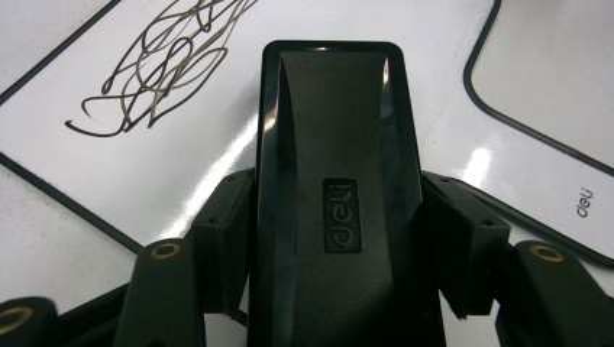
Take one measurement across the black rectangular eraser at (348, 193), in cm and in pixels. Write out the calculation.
Physical size ≈ 4.1 cm
Endpoints: (258, 193), (420, 193)
Size in pixels = 420 - 258 = 162 px
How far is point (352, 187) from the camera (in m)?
0.079
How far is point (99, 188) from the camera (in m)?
0.117
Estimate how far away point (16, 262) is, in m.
0.109
